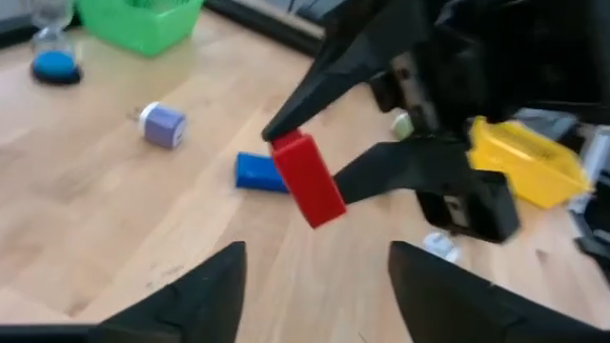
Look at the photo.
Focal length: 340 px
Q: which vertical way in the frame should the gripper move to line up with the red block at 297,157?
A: up
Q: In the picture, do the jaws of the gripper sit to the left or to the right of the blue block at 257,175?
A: right
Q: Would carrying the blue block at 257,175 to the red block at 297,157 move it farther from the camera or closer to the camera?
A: closer
